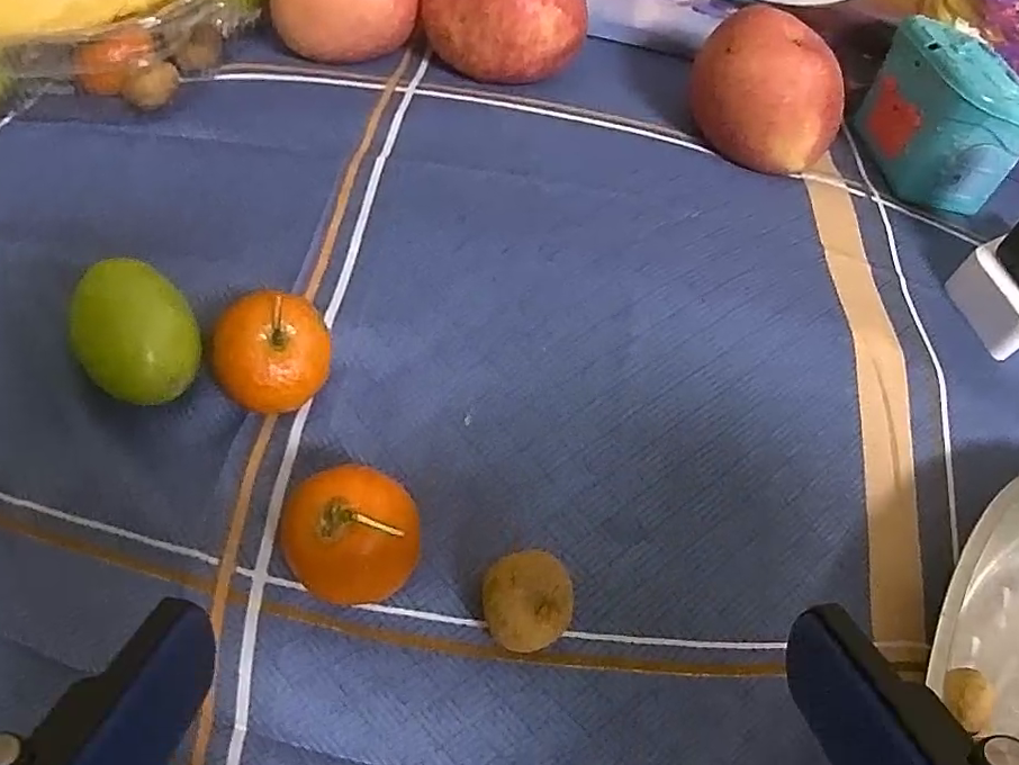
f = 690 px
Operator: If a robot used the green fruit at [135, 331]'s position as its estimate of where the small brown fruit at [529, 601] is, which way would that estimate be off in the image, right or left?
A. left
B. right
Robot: A. left
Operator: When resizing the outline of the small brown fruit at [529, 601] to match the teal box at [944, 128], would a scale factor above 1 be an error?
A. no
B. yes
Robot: A. no
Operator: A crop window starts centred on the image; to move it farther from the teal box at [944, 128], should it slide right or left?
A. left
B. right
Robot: A. left
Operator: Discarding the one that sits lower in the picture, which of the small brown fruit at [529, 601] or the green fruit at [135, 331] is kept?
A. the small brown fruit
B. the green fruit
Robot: B. the green fruit
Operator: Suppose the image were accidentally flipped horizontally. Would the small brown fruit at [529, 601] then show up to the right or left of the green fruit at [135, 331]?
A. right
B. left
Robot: B. left
